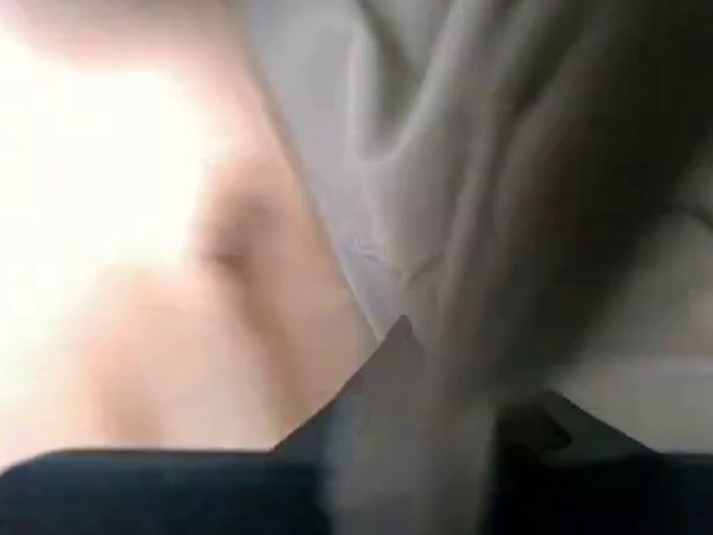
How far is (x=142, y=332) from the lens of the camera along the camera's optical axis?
0.125m

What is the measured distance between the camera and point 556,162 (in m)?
0.143

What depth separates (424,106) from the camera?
13.6cm

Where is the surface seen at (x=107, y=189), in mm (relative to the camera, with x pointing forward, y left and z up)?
(122, 57, 18)

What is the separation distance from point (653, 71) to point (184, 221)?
137 mm

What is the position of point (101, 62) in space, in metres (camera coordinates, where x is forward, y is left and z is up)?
(0.119, 0.058, 0.047)

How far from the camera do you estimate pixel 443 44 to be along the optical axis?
0.135 meters

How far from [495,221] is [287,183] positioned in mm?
58

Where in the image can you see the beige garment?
(432, 357)

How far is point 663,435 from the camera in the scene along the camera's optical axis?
0.146 meters

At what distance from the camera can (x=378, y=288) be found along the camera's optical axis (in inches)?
5.40

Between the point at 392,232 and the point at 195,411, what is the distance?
0.067 metres

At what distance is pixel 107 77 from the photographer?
0.120 m

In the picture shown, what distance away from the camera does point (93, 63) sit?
119 mm

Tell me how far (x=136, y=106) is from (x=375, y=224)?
0.209 ft
